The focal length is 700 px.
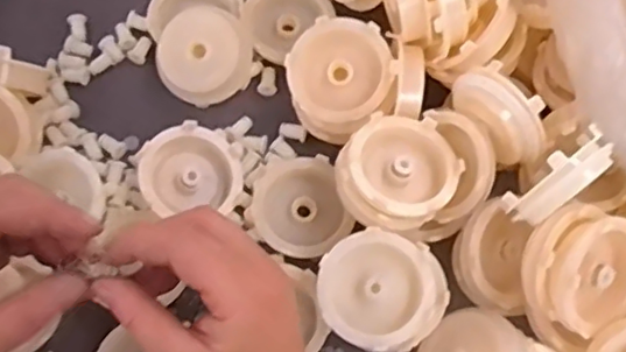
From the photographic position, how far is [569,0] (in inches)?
13.73

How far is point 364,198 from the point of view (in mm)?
352

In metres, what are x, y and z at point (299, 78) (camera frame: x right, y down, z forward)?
(-0.008, -0.056, 0.404)

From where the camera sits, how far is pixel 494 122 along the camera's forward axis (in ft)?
1.215

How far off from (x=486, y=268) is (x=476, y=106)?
88 mm

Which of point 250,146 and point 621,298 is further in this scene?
point 250,146

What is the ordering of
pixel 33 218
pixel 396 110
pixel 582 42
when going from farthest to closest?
1. pixel 396 110
2. pixel 582 42
3. pixel 33 218

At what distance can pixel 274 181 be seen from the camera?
1.313ft

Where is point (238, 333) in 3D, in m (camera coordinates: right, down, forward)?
(-0.030, 0.063, 0.277)

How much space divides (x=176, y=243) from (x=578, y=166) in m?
0.186

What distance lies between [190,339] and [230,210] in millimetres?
126

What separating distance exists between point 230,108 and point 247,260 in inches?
6.51

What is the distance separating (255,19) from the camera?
0.445m

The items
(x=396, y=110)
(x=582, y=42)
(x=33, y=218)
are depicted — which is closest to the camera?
(x=33, y=218)

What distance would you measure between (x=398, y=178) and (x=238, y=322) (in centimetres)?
13.5

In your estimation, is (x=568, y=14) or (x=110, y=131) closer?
(x=568, y=14)

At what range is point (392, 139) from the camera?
37.9cm

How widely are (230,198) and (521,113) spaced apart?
164mm

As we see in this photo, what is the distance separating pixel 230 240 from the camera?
28.9 cm

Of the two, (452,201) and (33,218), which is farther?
(452,201)

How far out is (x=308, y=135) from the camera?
427mm

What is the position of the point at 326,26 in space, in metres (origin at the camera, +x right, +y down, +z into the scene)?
(0.008, -0.084, 0.395)

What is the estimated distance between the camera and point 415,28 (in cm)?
39.2
